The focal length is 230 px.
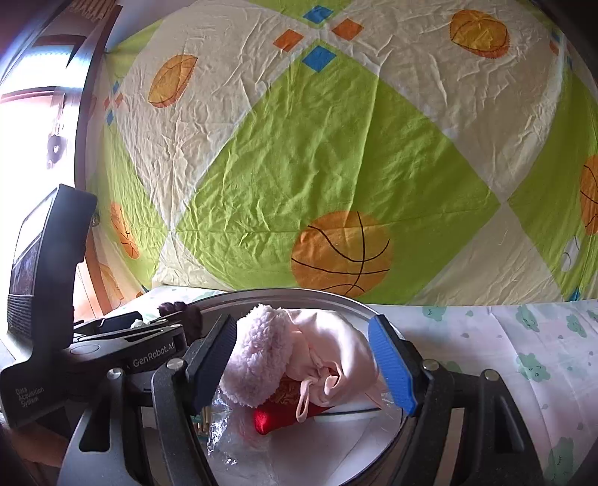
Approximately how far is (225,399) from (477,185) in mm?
367

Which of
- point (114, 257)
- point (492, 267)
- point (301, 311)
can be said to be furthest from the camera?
point (114, 257)

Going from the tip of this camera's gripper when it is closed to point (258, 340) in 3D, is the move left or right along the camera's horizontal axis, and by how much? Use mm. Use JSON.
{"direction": "left", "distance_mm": 28}

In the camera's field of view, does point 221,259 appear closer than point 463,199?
No

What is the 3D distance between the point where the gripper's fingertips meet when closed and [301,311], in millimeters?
41

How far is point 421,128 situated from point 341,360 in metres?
0.274

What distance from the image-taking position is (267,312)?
0.491 feet

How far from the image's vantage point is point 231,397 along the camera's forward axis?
0.127 meters

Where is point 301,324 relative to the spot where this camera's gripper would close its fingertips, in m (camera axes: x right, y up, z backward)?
(-0.001, -0.011, -0.028)

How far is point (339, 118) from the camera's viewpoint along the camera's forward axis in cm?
25.3

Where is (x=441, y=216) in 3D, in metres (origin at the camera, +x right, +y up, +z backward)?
(0.186, 0.054, -0.262)

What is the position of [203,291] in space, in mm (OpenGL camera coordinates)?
(-207, -71, -450)

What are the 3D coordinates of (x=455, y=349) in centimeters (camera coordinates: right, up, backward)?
(19.2, -11.5, -22.4)

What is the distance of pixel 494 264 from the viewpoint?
0.890 ft

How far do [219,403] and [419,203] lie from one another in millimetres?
304

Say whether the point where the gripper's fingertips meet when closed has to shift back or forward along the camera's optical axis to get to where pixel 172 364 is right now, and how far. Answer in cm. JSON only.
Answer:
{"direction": "back", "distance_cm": 5.9}

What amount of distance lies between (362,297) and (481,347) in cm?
20.3

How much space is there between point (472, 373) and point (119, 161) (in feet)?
2.505

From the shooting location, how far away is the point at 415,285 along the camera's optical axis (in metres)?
0.324

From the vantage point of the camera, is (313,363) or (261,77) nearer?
(313,363)

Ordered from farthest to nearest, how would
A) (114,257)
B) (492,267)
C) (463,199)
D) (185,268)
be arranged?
(114,257), (185,268), (492,267), (463,199)

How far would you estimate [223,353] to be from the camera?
0.314 ft

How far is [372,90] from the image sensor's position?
8.96 inches

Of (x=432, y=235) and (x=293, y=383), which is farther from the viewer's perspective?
(x=432, y=235)

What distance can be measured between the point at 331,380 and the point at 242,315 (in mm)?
204

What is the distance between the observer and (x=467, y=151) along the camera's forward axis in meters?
0.217

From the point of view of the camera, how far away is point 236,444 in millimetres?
116
